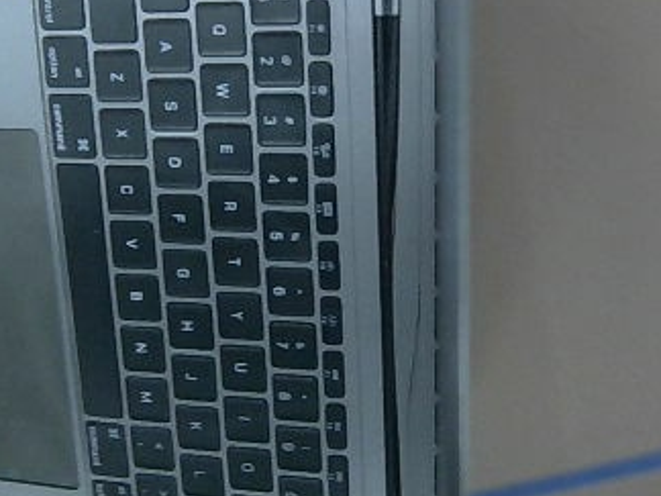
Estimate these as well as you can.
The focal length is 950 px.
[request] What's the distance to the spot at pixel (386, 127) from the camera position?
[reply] Somewhere near 27.7 centimeters.
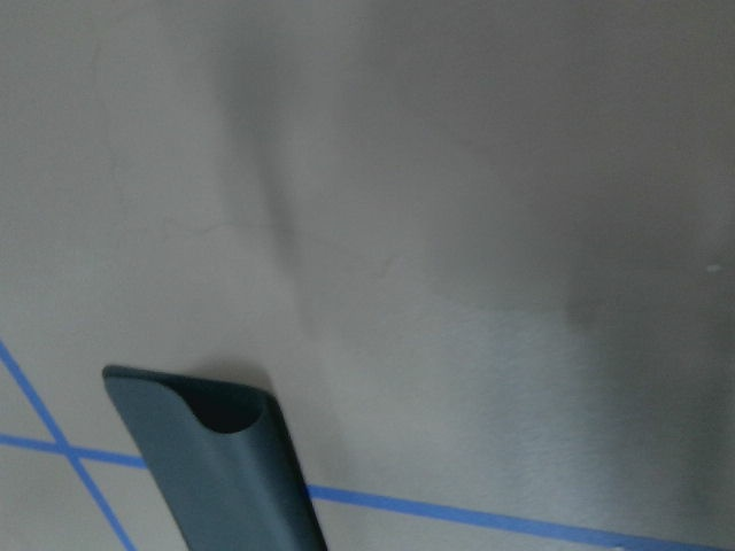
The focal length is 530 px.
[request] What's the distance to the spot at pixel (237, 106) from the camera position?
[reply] Somewhere near 16.0 centimeters.
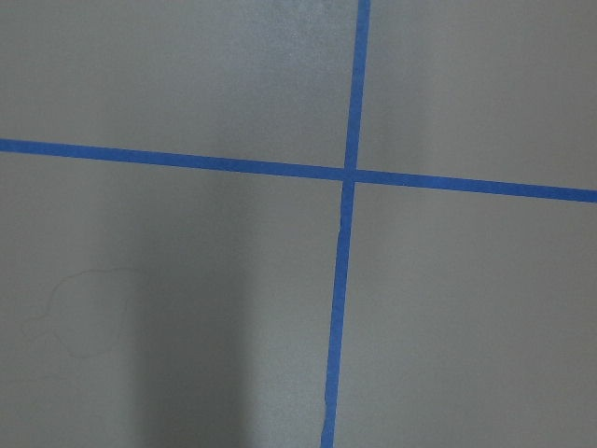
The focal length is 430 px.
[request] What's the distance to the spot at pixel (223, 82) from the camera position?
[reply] Somewhere near 34.6 centimeters.
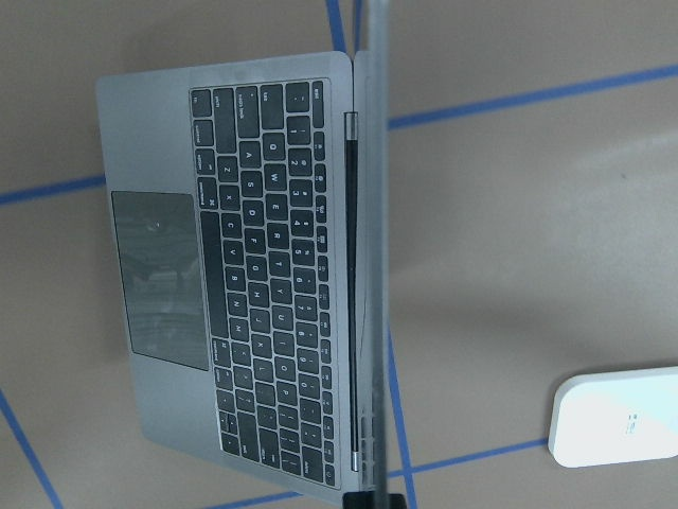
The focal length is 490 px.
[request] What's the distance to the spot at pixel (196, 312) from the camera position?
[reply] Somewhere near 37.4 centimeters.
